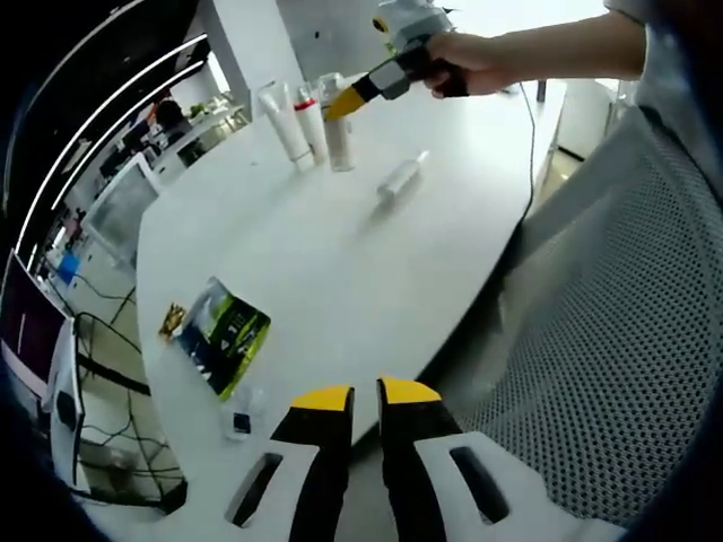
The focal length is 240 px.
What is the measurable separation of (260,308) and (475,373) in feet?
0.791

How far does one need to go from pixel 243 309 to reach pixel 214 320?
54 millimetres

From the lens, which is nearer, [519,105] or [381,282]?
[381,282]

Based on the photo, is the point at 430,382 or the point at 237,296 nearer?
the point at 430,382

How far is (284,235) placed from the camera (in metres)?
0.327

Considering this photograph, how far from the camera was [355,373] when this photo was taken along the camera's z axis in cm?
20.3

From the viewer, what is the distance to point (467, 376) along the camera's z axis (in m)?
0.185

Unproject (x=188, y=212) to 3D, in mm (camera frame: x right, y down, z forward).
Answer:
(-462, -152, 486)

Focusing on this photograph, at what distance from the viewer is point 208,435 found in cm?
18.1

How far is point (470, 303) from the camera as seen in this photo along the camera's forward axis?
21.7 centimetres

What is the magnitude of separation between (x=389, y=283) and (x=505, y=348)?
13.5 cm

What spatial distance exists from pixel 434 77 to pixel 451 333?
26.7 cm

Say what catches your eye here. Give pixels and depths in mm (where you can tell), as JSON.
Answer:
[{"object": "mesh chair", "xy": [609, 339]}, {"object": "small bottle", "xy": [400, 178], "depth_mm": 301}, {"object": "small snack wrapper", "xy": [172, 322], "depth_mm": 285}, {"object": "green packet", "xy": [228, 328], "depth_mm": 254}, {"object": "white table", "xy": [339, 271], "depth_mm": 270}]

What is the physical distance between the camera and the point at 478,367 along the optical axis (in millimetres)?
185

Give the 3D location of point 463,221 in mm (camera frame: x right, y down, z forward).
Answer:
(121, -61, 274)

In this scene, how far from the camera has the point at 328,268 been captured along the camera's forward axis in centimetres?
27.6

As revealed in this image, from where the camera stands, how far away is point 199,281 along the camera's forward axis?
1.050 ft

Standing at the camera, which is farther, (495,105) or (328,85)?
(495,105)
